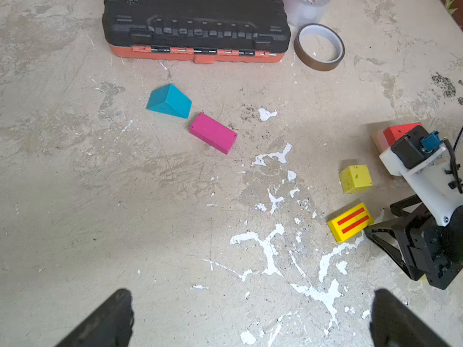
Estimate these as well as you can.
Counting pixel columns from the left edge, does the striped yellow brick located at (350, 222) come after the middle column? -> yes
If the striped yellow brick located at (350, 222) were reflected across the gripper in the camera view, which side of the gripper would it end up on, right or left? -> left
